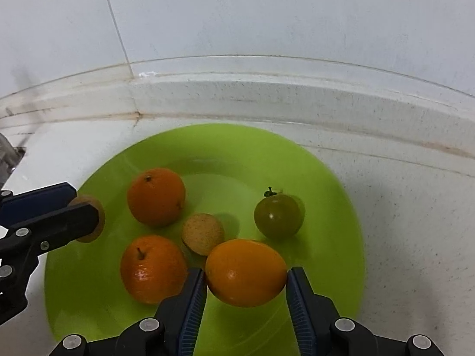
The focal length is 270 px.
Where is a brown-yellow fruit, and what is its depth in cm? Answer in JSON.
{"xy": [202, 230], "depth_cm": 15.5}
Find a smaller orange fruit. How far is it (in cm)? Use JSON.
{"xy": [152, 265], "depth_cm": 13.1}
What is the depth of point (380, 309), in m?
0.141
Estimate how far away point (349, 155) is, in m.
0.217
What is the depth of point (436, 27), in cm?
13.6
